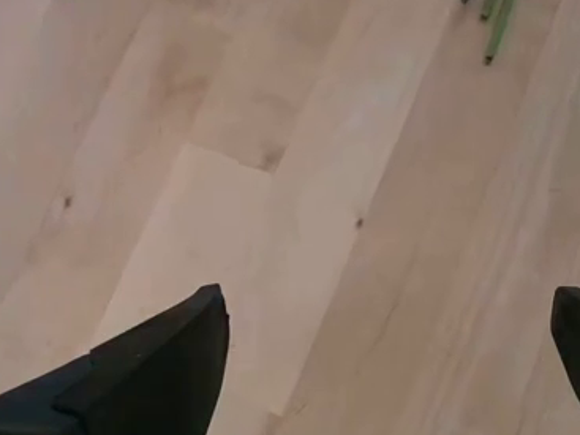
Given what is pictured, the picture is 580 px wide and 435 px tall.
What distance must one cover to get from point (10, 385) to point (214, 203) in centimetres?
12.5

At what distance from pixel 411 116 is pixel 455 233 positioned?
0.196 ft

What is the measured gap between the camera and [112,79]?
265mm

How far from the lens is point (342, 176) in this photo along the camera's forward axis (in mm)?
242

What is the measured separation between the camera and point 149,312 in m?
0.243

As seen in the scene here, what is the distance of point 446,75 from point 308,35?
0.070m

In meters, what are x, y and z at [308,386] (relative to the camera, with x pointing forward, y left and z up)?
(0.228, -0.009, -0.076)

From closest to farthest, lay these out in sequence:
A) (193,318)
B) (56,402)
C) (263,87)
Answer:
(56,402) < (193,318) < (263,87)

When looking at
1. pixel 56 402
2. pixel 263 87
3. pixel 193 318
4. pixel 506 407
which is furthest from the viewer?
pixel 263 87

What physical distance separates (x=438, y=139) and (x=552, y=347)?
10.8 cm

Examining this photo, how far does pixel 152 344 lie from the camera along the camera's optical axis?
79 millimetres

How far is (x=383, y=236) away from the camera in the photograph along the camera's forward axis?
23.4 centimetres

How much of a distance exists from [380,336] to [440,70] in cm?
13.0

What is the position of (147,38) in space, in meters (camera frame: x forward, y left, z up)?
(0.267, 0.070, 0.089)

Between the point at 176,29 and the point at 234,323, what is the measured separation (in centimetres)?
14.9

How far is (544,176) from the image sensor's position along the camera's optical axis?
0.229 meters

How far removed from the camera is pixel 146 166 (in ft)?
0.838

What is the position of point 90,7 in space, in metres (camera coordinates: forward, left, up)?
(0.274, 0.100, 0.107)

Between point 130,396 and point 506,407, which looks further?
point 506,407

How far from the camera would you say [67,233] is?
25.5cm

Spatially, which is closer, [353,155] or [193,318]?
[193,318]

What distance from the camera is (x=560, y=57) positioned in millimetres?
237

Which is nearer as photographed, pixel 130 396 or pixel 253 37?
pixel 130 396
